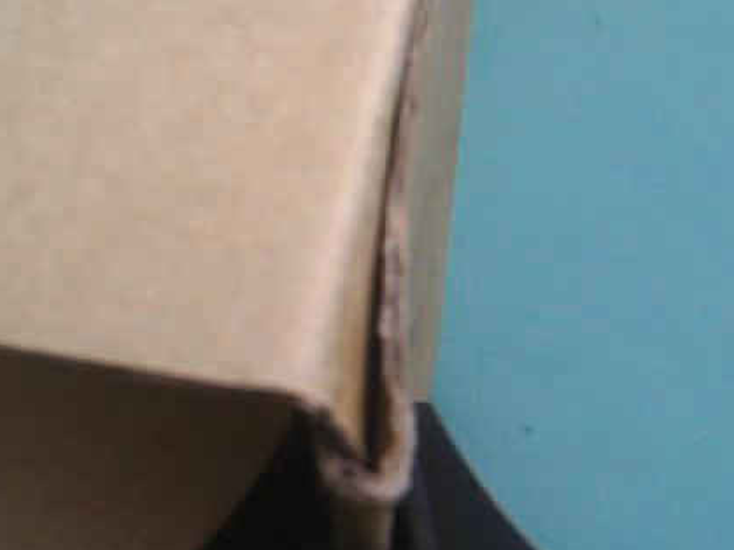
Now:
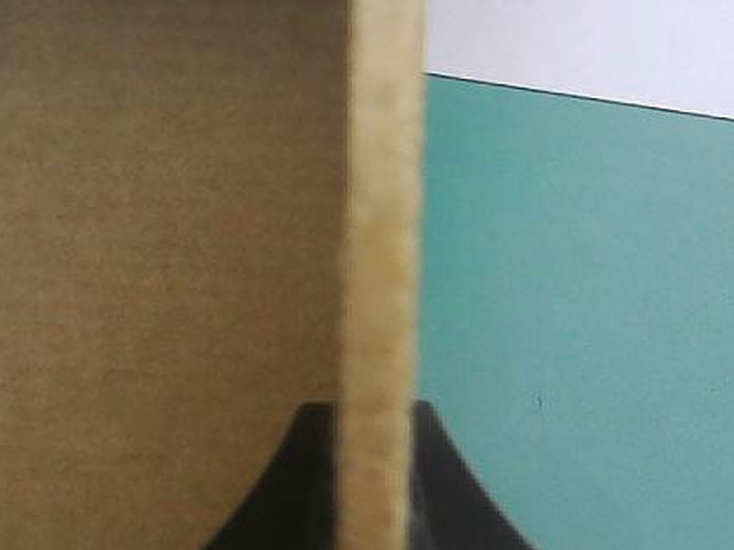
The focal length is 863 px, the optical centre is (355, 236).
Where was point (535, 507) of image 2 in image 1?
[564, 141]
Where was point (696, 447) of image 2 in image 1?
out of view
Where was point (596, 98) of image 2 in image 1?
out of view
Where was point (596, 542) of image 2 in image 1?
[647, 181]
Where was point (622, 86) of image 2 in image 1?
out of view
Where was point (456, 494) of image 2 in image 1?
on the gripper
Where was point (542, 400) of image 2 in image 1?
[577, 15]
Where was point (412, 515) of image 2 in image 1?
on the gripper
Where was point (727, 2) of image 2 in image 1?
out of view
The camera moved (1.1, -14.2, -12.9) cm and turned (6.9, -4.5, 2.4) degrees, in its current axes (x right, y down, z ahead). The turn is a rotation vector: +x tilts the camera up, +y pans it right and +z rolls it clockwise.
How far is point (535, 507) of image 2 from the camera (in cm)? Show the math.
Match in image 1: (564, 141)
Lens distortion: small
Corrected for the turn = (564, 141) rotated by (-6.9, 4.5, -2.4) degrees = (634, 234)
Shift in y = 234 - 507 = -273 px
Pixels from centre = 234 - 236 = -2 px
Depth = (focal length * move down - pixels from centre * move ahead) / shift = (863 * (-14.2) - (-2) * (-12.9)) / (-273) = (-12254.6 - 25.8) / (-273) = -12280.4 / (-273) = 45.0 cm
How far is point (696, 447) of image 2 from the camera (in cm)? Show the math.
Match in image 1: out of view, so can't triangulate
Estimated depth: about 45.4 cm
